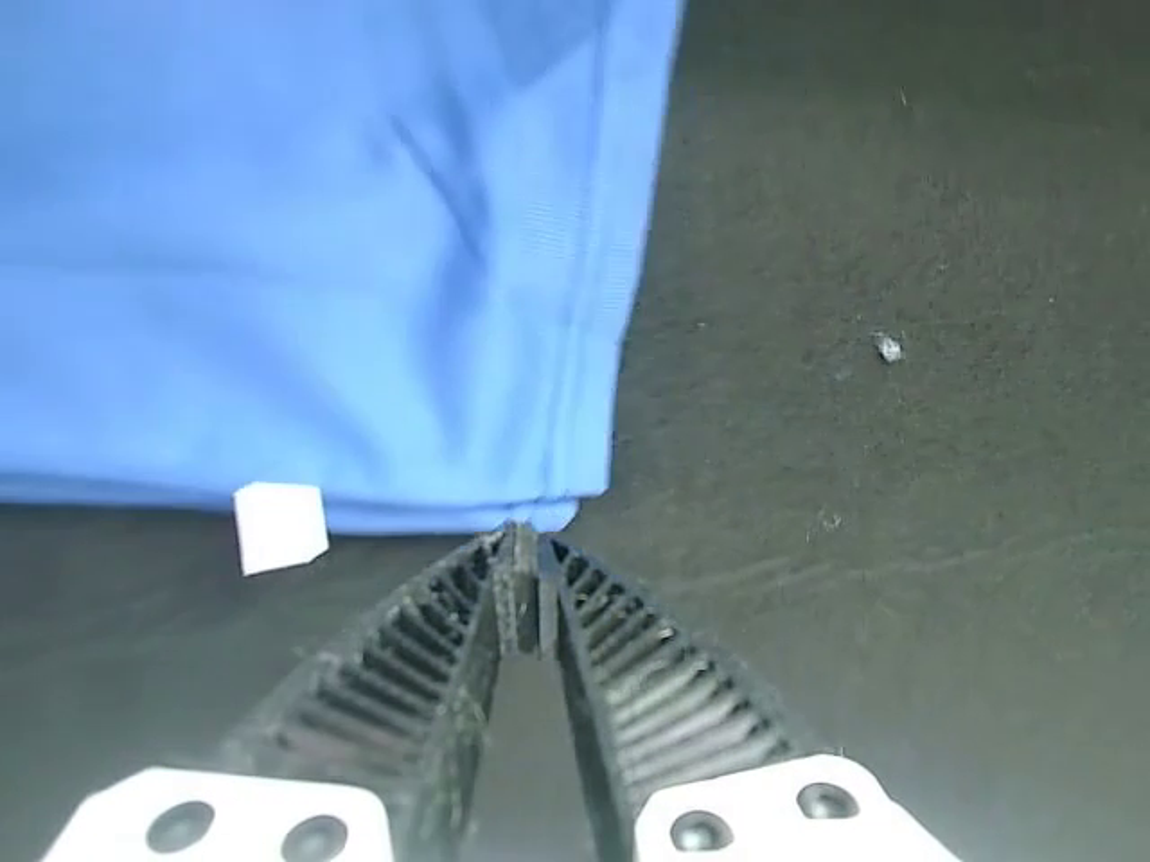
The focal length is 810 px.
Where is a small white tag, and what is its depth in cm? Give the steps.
Position in the image: (279, 527)
Edges: (275, 483), (286, 567)
Size in pixels = √((286 − 275)² + (567 − 483)²) = 85 px
Physical size ≈ 2.0 cm
Distance from the camera = focal length × physical size ÷ size in pixels = 810 × 2.0 ÷ 85 = 19.1 cm
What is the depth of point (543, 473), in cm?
20.9
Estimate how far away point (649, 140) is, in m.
0.211
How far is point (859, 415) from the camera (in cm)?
24.9
